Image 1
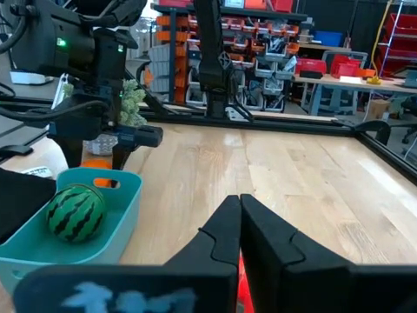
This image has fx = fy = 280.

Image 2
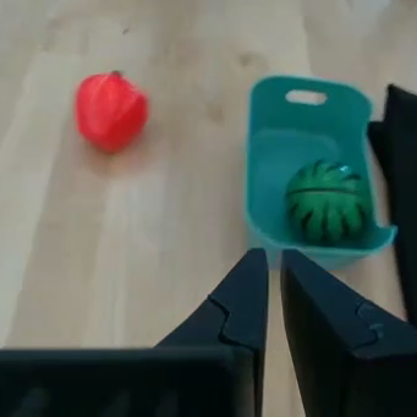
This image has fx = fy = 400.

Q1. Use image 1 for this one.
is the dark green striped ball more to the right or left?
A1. left

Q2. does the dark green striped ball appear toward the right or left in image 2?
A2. right

